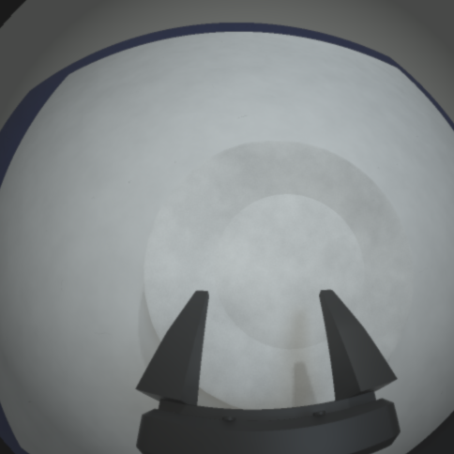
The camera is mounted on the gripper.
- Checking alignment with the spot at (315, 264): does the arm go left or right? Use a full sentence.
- With respect to the fingers, the spot at (315, 264) is located on the right.
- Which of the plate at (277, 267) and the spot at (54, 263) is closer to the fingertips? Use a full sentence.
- The hand is nearer to either the spot at (54, 263) or the plate, and that one is the plate.
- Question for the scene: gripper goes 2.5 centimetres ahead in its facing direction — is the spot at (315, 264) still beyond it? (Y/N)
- Y
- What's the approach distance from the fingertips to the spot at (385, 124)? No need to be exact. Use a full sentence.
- Counting only the direction the gripper points, the spot at (385, 124) is ahead of the jaw tips by 23 centimetres.
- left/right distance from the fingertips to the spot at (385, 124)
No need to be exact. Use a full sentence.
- Compared with the fingertips, the spot at (385, 124) sits off to the side by 22 centimetres to the right.
